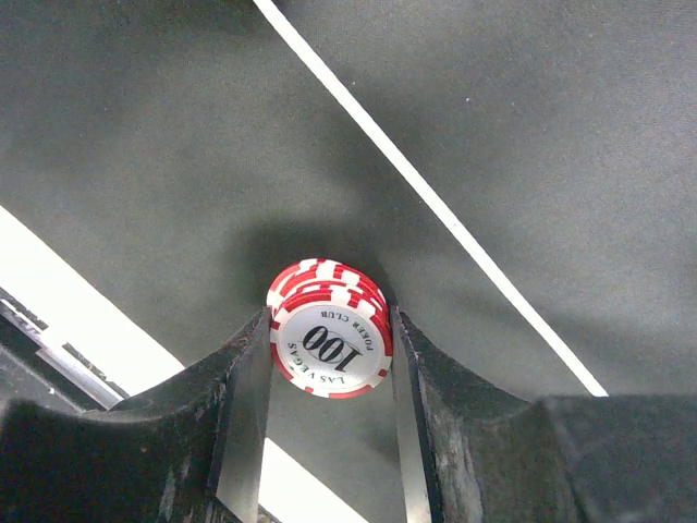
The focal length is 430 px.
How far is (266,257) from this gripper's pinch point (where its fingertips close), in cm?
3.3

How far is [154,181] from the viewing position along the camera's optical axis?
0.145m

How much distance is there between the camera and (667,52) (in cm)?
10.9

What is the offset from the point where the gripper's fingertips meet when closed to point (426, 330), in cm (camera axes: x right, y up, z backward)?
(3.3, -0.4, -0.5)

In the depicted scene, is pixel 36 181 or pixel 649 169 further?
pixel 36 181

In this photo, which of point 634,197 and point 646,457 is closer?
point 646,457

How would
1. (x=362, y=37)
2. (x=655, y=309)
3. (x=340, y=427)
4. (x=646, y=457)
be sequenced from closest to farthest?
(x=646, y=457)
(x=362, y=37)
(x=655, y=309)
(x=340, y=427)

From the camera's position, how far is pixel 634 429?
3.3cm

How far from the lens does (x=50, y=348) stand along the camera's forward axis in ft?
0.653

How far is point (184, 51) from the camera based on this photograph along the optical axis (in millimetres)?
126

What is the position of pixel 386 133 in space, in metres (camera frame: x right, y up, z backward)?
(0.010, 0.039, -0.128)

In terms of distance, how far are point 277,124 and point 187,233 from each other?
52mm

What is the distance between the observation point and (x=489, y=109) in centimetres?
12.1

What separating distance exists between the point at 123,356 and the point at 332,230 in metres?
0.111

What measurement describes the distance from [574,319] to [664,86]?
0.242 ft

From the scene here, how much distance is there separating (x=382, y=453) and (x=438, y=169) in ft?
0.403

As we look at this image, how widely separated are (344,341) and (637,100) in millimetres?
107

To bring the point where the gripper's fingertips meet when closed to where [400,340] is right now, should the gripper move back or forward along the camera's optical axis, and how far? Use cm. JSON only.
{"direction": "back", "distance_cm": 3.7}

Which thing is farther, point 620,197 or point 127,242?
point 127,242

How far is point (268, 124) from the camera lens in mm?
132

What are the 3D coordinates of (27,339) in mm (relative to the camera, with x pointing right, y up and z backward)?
(-154, -36, -201)

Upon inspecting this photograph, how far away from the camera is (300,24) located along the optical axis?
0.390 ft

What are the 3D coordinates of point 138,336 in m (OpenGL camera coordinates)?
(-0.088, -0.030, -0.175)

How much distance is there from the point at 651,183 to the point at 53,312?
223mm

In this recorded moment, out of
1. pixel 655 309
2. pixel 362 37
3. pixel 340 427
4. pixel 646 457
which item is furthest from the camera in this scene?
pixel 340 427

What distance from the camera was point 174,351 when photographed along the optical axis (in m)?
0.176

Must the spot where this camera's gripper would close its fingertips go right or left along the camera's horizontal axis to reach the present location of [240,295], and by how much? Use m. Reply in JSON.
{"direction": "left", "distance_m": 0.035}
